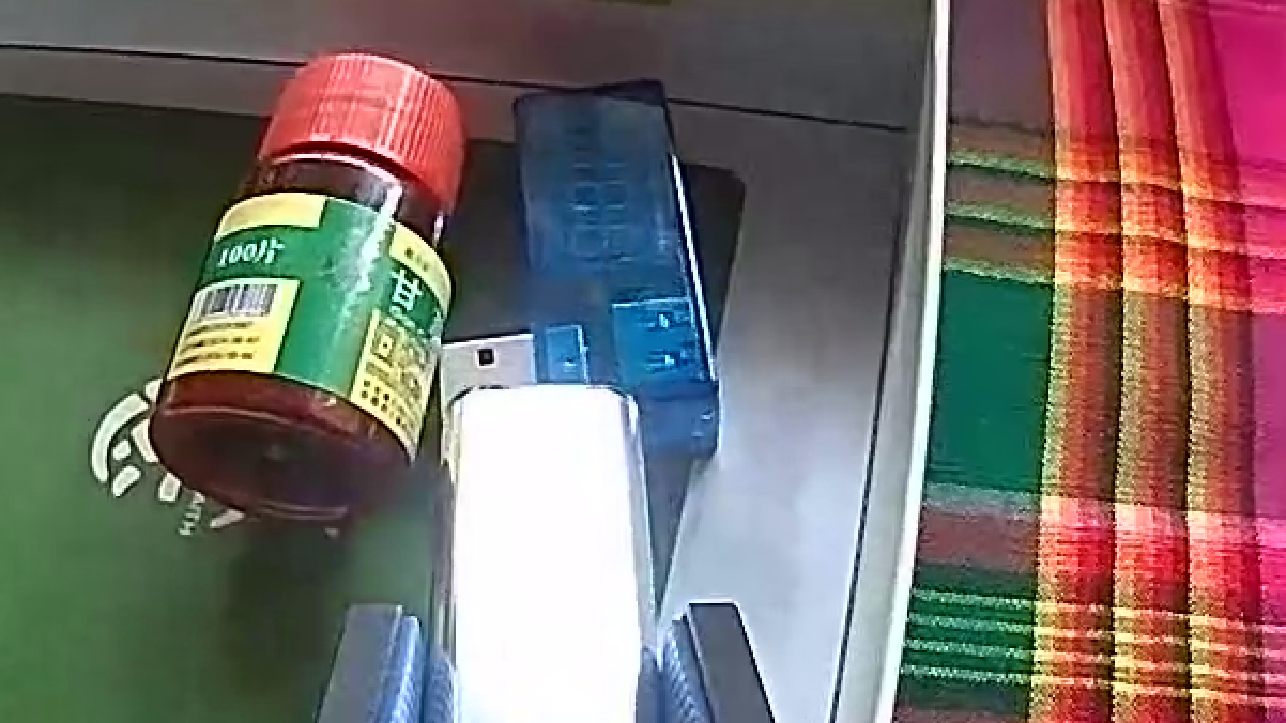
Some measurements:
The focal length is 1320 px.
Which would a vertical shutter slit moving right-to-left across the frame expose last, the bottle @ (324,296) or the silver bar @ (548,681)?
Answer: the bottle
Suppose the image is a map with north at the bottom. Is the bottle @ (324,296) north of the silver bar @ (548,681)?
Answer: no
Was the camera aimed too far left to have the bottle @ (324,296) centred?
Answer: no
